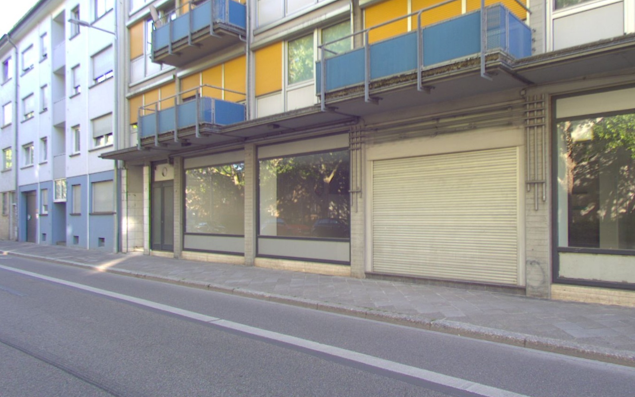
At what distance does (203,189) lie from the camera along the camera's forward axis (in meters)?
16.6

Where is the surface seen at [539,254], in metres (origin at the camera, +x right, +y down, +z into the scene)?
(3.76, 0.91, 7.68)

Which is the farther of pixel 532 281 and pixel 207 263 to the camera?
pixel 207 263

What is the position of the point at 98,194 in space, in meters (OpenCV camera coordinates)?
(-9.63, -0.16, 21.13)

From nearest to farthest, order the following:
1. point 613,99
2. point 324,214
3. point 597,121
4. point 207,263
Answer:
point 613,99 < point 597,121 < point 207,263 < point 324,214

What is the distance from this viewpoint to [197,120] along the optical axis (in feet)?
41.2

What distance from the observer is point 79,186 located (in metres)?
22.8

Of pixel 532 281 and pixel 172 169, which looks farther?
pixel 172 169

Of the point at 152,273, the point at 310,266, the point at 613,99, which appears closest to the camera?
the point at 613,99

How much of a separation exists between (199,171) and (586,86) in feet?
40.5

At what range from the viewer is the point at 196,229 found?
1639 cm

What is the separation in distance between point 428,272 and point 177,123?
26.9 feet

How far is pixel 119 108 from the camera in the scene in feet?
63.7

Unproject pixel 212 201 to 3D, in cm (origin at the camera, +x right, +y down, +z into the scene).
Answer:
(-373, 12, 1691)

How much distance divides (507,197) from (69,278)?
37.3 feet

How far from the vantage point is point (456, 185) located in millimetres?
8905

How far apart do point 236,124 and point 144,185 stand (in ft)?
21.1

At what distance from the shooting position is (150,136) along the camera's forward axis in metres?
14.5

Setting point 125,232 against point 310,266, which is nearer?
point 310,266

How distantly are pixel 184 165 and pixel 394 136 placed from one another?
876cm

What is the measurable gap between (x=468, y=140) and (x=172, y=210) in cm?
1122

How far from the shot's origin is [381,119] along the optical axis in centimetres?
1011

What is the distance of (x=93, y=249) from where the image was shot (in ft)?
69.4
